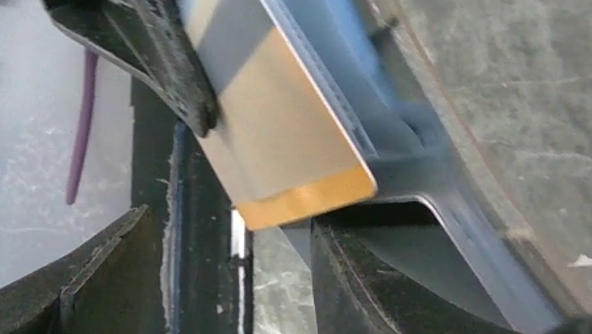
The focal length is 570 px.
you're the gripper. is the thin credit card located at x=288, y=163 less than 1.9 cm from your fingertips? No.
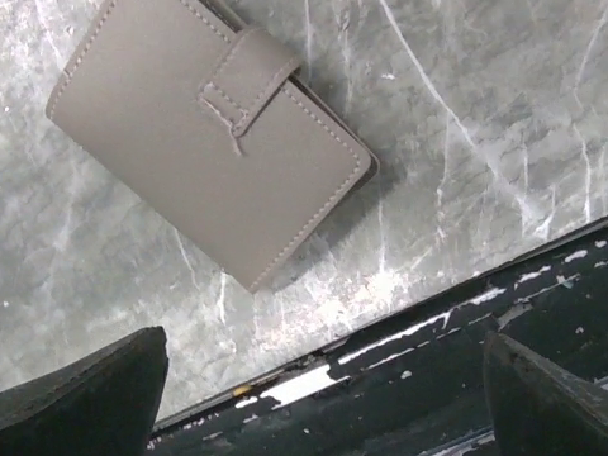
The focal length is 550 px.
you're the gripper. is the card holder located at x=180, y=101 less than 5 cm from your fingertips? No.
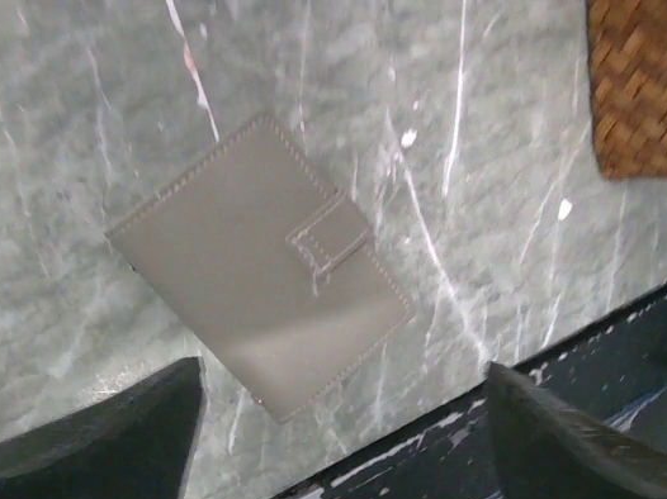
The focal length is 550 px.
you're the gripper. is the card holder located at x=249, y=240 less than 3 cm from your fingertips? No.
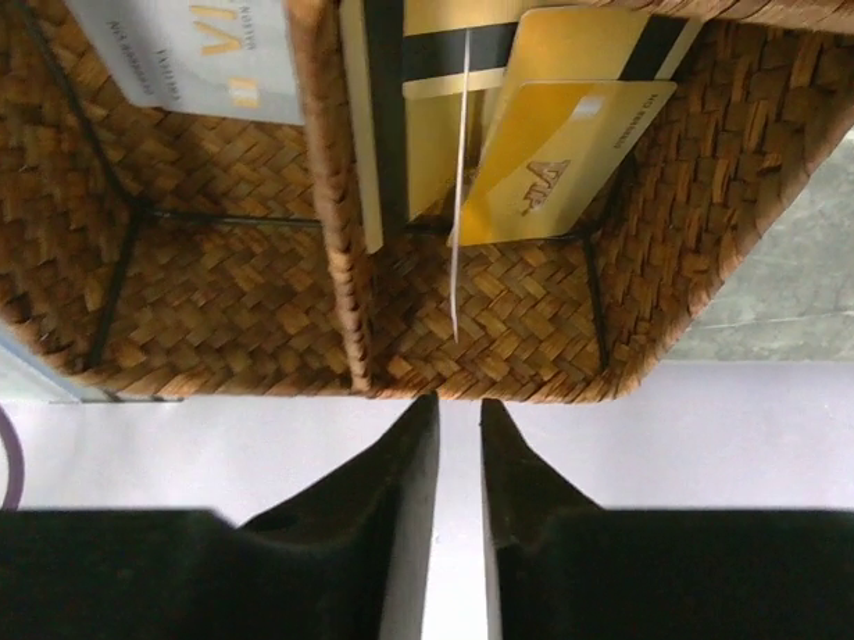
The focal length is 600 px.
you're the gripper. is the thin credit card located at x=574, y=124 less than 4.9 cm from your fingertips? No.
